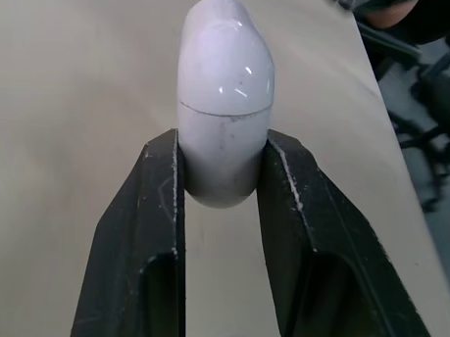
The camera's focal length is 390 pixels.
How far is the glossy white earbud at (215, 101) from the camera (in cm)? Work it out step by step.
Real span ~ 1.9 cm
Edge pixels: (177, 101), (273, 101)
Span in the image = 273 - 177 = 96 px
Depth = focal length * real span / span in the image = 390 * 1.9 / 96 = 7.7 cm
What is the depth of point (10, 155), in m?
0.105
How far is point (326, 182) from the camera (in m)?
0.071
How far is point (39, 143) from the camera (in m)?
0.112
